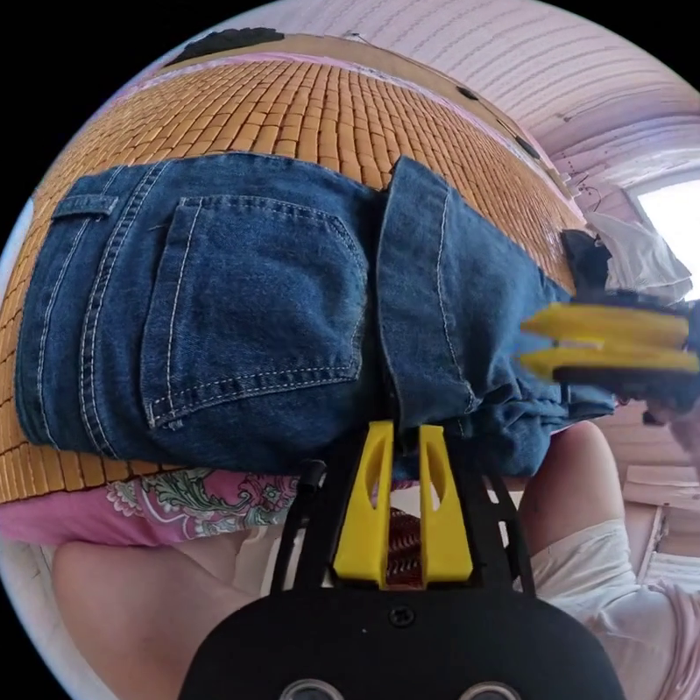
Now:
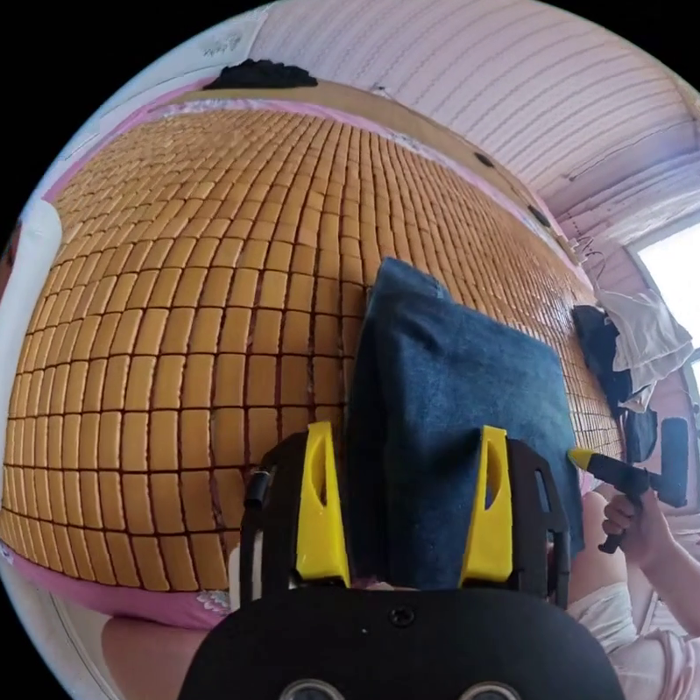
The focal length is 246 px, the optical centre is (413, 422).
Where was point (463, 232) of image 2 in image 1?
[426, 141]
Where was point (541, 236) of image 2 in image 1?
[529, 165]
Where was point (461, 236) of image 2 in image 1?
[422, 144]
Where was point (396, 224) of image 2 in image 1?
[343, 131]
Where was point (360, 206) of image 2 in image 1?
[304, 119]
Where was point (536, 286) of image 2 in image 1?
[516, 201]
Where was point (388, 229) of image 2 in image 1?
[332, 134]
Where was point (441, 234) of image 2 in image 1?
[397, 140]
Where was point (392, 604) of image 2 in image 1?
on the gripper
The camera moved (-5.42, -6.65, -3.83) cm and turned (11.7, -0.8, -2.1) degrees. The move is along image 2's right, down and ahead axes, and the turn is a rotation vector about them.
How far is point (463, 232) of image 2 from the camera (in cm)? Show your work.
Same point in image 1: (426, 141)
Lens distortion: too large to triangulate
Estimated depth ≈ 40.4 cm
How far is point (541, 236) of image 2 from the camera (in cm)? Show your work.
Same point in image 1: (529, 165)
Lens distortion: too large to triangulate
Estimated depth ≈ 81.1 cm
